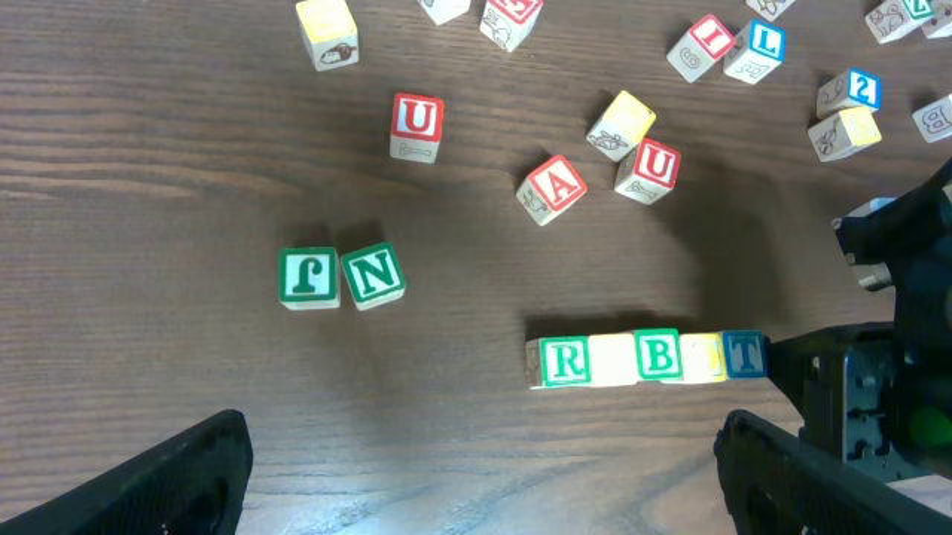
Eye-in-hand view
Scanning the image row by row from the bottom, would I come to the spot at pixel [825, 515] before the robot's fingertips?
Yes
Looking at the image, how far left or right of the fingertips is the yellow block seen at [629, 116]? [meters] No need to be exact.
0.10 m to the right
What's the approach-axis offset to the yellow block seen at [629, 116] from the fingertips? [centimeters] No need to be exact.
26 cm
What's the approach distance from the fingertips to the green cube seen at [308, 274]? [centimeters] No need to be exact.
16 cm
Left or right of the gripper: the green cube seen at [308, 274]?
Left
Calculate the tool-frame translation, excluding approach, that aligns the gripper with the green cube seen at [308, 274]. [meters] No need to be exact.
0.09 m to the left, 0.05 m down
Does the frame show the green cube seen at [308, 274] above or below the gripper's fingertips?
Above
